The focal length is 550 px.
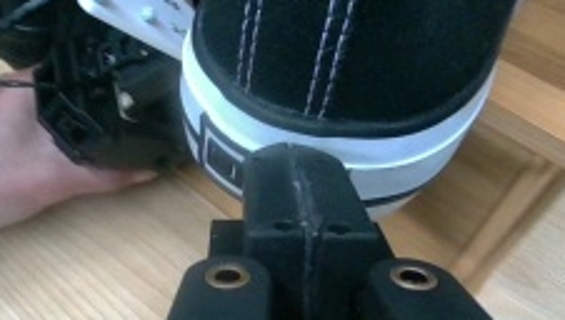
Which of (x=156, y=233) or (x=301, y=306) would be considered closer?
(x=301, y=306)

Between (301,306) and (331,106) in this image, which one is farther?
(331,106)

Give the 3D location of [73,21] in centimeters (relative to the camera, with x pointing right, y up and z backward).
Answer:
(-10.7, 7.1, -26.9)

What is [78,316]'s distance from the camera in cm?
30.7

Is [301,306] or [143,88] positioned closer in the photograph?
[301,306]

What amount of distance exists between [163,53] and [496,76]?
15.3 cm

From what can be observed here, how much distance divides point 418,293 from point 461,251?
0.983ft

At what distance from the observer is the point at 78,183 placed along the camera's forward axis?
11.42 inches

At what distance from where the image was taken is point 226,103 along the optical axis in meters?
0.141

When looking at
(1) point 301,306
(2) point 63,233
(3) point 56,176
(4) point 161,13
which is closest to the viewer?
(1) point 301,306

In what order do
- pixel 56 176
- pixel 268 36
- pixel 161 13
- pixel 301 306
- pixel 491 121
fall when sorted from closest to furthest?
pixel 301 306
pixel 268 36
pixel 491 121
pixel 161 13
pixel 56 176

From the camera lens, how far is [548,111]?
6.69 inches

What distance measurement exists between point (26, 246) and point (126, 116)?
0.125 metres

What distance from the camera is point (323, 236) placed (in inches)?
3.15

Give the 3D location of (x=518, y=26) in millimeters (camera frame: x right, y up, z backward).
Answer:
(83, 47, -201)

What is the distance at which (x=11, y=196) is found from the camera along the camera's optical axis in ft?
0.897

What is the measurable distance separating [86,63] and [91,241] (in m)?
0.125

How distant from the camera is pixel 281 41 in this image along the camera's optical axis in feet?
0.391

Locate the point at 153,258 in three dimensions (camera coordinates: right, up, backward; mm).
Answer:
(-81, -62, -333)

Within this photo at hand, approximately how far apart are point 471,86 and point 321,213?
0.235 feet

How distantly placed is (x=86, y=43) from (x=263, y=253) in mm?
222

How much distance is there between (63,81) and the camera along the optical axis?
0.843ft

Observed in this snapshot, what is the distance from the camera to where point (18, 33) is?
372mm
